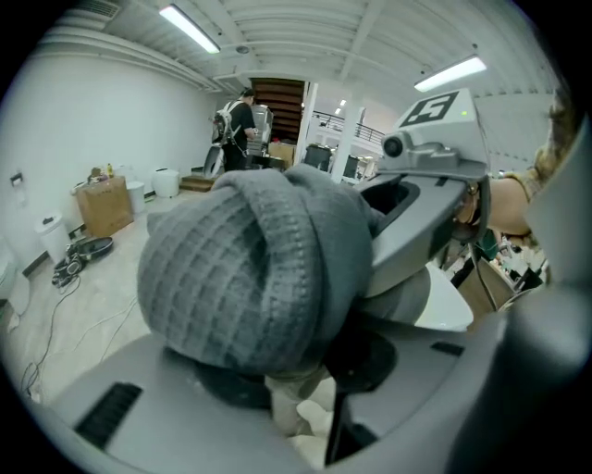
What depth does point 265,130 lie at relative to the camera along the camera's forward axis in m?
2.564

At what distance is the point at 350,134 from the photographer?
2.250 meters

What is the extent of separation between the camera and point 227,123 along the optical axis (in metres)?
1.185

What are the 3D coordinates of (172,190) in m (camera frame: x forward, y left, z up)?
(2.071, 2.304, 0.881)

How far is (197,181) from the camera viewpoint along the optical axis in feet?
8.906

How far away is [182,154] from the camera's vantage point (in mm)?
2488

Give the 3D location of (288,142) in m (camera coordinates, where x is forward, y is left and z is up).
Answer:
(3.131, 0.143, 2.403)

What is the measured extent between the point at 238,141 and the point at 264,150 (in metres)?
1.274

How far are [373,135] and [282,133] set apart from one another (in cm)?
617.7

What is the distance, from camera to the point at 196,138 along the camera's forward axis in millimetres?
2722

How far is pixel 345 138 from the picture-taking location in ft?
7.541

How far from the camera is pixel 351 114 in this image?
205.3cm

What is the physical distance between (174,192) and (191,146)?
1.536 metres

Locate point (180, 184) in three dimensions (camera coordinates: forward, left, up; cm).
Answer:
(254.7, 257.6, 118.5)

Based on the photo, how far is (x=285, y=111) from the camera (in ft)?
9.867

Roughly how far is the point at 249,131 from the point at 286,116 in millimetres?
2719

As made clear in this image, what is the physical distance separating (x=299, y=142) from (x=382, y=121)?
7.341 m
